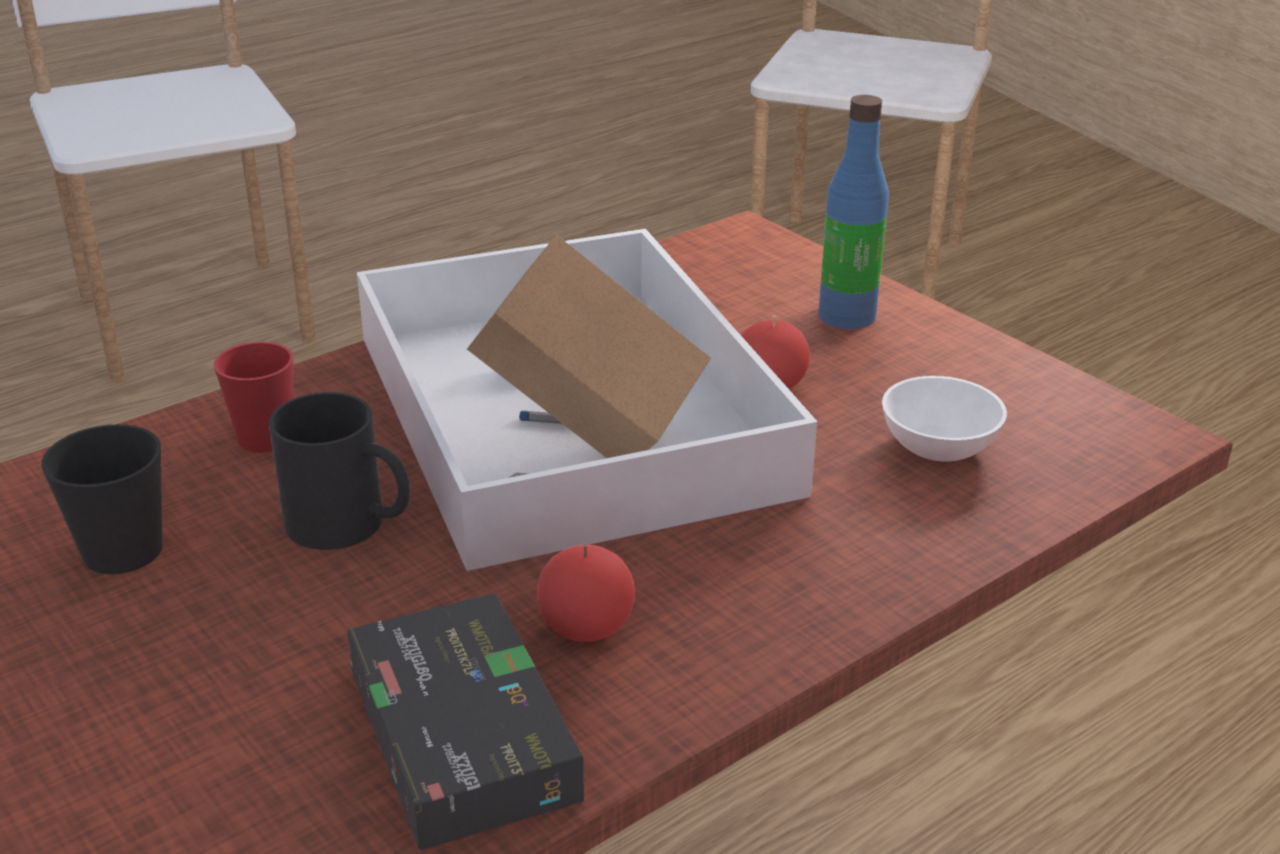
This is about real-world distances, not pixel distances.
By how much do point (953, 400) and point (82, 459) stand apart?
74.8cm

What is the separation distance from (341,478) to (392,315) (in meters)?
0.350

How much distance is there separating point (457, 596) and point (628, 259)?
1.694 feet

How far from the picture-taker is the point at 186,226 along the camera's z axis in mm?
3525

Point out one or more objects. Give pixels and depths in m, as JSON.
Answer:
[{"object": "box", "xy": [463, 720], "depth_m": 0.974}]

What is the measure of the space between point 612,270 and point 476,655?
614 millimetres

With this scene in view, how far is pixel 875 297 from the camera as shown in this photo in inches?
59.59

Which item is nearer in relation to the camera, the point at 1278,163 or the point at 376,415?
the point at 376,415

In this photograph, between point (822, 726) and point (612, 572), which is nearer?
point (612, 572)

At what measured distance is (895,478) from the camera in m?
1.289

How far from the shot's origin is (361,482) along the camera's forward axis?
118.1 centimetres

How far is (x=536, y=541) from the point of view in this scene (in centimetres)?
118.5

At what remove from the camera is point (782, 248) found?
167.9 centimetres

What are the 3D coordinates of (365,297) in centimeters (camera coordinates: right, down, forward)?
(-26.2, -12.4, 142.8)

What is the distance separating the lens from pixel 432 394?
4.586 ft

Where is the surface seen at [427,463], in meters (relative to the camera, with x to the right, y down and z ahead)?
(-0.179, 0.031, 1.261)

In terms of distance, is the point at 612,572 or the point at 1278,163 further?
the point at 1278,163

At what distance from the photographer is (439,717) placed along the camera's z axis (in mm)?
976
